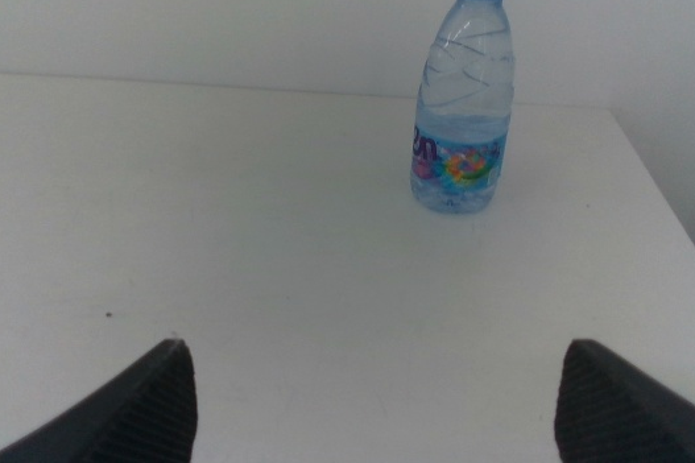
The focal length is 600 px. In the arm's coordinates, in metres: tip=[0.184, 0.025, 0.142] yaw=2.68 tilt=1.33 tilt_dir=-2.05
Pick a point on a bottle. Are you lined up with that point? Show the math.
Bottle: pixel (464, 100)
Where the gripper would land if lowered vertically: below the image
Gap right in the image ≈ 0.074 m
Gap up in the image ≈ 0.289 m
Image right, in the arm's axes = (cos(yaw), sin(yaw)) = (cos(2.68), sin(2.68)) = (-0.895, 0.445)
Image up, in the arm's axes = (-sin(yaw), cos(yaw)) = (-0.445, -0.895)
Move = gap right * image right + gap up * image up = 0.074 * (-0.895, 0.445) + 0.289 * (-0.445, -0.895) = (-0.195, -0.226) m
New position = tip + move = (0.184, 0.025) + (-0.195, -0.226) = (-0.011, -0.201) m
Distance to move = sqrt((-0.195)^2 + (-0.226)^2) = 0.298 m
Lined up (within 0.02 m)? 0.298 >= 0.02, so no
